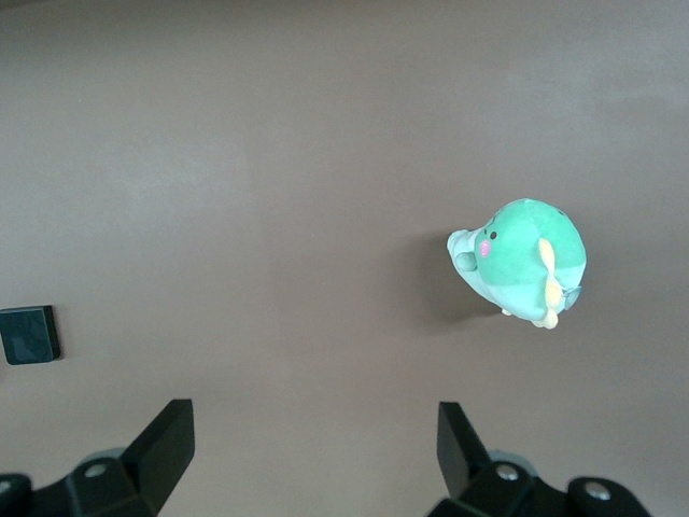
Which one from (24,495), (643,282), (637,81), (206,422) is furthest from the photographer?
(206,422)

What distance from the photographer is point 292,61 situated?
547 millimetres

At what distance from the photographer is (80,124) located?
0.572 meters

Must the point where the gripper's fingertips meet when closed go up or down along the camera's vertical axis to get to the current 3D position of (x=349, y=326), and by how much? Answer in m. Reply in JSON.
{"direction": "down", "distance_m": 0.036}

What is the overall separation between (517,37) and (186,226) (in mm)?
508

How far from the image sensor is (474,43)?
533mm

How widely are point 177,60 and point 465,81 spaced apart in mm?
384

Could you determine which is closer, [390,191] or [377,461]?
[390,191]

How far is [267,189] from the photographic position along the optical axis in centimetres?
57.4

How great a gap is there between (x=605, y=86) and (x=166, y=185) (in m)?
0.600

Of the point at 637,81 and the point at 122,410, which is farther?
the point at 122,410

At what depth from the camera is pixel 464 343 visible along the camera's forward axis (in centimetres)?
59.4

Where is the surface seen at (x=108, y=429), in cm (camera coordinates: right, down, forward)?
(-37.1, 26.3, 64.1)

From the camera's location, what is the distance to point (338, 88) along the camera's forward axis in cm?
54.9

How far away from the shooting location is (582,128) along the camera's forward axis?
0.542 m

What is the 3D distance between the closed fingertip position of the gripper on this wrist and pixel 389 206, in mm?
433

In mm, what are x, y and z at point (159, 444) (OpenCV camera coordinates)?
(-55, 54, 122)

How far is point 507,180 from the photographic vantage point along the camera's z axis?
1.826 ft

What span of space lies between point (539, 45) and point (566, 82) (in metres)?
0.058

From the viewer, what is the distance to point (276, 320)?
602 millimetres

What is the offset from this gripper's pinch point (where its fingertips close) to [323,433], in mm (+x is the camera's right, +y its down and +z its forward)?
(-25, 201, 462)

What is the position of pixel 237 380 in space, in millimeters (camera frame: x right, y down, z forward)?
(-163, 179, 619)

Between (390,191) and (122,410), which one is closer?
(390,191)

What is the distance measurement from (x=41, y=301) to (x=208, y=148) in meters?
0.343

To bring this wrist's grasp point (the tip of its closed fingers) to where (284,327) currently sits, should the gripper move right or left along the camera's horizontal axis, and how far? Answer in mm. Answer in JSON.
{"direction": "left", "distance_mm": 79}

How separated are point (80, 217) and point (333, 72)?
1.348 feet

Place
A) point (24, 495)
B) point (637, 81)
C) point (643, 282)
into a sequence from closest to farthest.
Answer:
point (24, 495)
point (637, 81)
point (643, 282)
